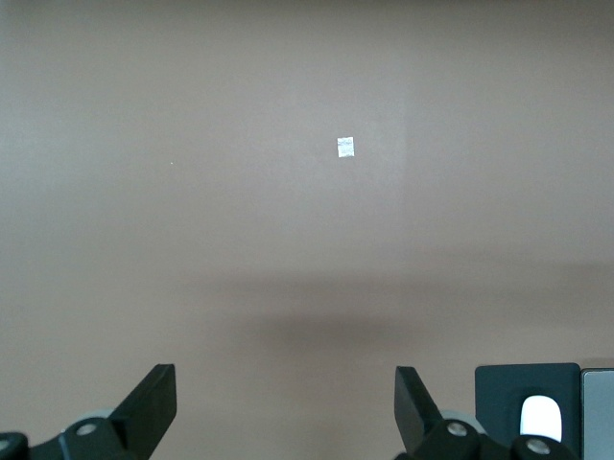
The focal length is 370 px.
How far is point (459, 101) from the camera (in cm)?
55.2
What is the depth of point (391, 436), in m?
0.61
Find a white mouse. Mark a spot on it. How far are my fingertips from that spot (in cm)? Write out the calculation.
Where the fingertips would meet: pixel (286, 374), depth ≈ 16.4 cm
White mouse: pixel (541, 419), depth ≈ 57.1 cm
Forward = object depth − fingertip depth = 57.1 − 16.4 = 40.7 cm
Right of the fingertips ≈ 36.9 cm
Down from the fingertips ≈ 22.5 cm
Total distance = √(forward² + right² + down²) = √(40.7² + 36.9² + 22.5²) = 59.4 cm
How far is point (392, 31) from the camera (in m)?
0.55
